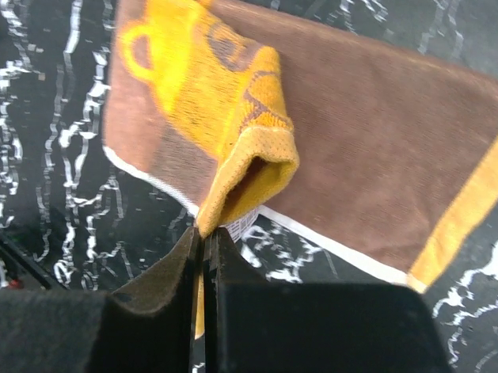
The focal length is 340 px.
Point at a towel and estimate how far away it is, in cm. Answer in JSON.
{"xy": [415, 138], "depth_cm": 19.4}
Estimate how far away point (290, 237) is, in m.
0.250
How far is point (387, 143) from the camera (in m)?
0.202
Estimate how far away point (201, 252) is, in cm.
13.2
